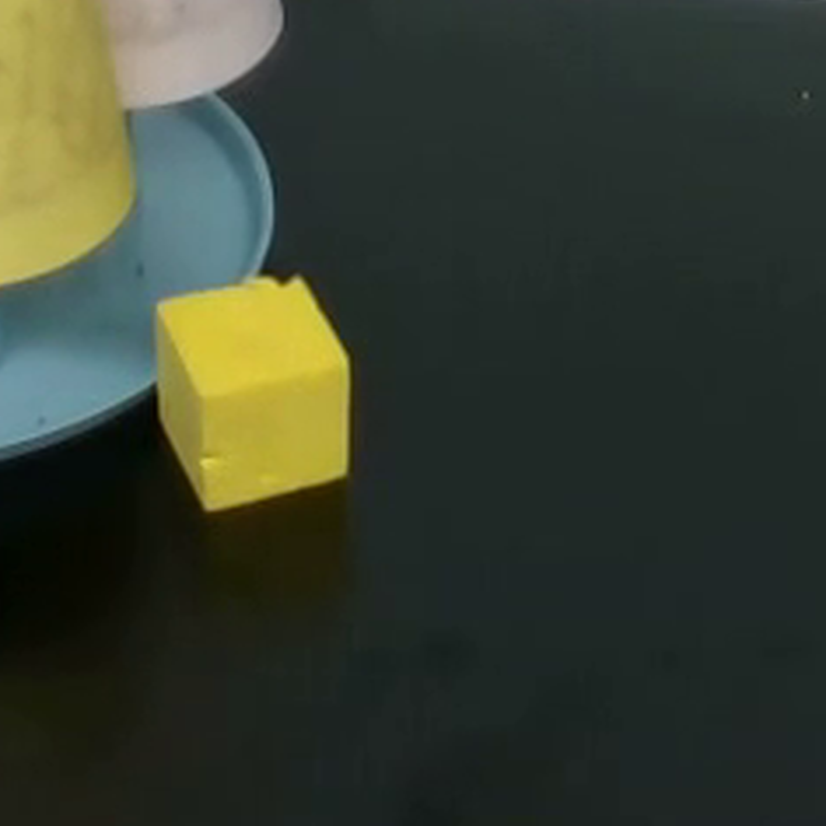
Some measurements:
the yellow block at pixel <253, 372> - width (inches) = 1.6
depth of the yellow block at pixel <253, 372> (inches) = 17.1
